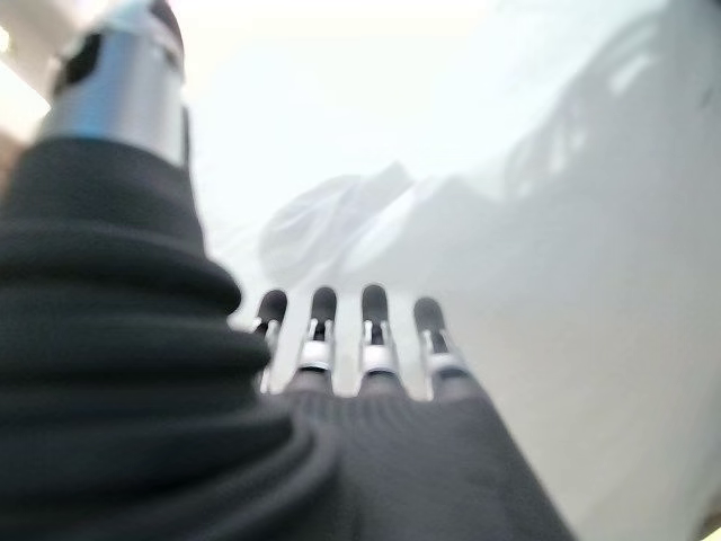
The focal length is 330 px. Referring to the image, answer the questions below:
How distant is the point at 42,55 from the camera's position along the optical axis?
1.71m

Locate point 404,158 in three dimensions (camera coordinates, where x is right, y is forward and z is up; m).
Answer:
(0.065, 0.296, 0.102)

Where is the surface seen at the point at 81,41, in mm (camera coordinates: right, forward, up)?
(-49, 65, 46)

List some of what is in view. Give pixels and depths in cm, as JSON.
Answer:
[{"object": "white cloth", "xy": [540, 225], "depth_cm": 23.6}]

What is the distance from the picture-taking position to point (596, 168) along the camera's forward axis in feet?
0.76

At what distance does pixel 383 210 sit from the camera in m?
0.29

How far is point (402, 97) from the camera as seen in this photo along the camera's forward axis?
1.085 ft

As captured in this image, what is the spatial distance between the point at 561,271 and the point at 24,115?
219.7 cm

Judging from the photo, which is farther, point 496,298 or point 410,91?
point 410,91

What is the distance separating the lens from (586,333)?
20.8 centimetres

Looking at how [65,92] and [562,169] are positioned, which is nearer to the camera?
[65,92]

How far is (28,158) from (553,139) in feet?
0.97

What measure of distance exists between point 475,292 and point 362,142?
176 millimetres

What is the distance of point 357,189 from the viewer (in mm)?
310

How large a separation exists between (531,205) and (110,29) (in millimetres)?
257

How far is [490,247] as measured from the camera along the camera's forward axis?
244 mm

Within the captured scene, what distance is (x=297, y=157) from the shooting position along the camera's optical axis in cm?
36.4

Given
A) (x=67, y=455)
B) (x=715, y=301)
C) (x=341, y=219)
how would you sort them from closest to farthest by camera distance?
(x=67, y=455), (x=715, y=301), (x=341, y=219)
